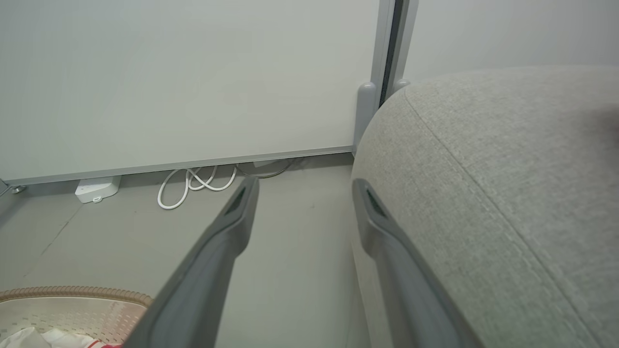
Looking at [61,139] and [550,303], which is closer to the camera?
[550,303]

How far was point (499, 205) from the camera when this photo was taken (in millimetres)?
121

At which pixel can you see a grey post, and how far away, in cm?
(365, 108), 54.2 cm

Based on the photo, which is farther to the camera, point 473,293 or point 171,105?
point 171,105

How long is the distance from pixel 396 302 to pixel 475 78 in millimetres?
245

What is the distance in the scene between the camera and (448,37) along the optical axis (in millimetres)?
463

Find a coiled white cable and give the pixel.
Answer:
[193, 186]

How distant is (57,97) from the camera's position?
450 millimetres

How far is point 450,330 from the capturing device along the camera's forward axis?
2.01 inches

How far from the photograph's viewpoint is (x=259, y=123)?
0.540 m

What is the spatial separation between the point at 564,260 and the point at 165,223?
2.090 ft

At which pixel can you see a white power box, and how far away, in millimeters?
[96,189], 598 millimeters

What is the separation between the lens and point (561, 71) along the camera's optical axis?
20.9cm

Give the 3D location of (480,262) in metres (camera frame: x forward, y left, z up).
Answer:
(0.115, -0.087, -0.045)

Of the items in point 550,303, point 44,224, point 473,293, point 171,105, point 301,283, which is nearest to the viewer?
point 550,303

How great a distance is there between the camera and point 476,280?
11.4 centimetres

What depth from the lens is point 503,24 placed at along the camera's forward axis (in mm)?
450

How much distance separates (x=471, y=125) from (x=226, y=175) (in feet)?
1.976

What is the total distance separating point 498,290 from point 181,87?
0.548 m

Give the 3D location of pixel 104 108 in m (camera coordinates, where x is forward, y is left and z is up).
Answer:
(0.477, 0.421, 0.135)
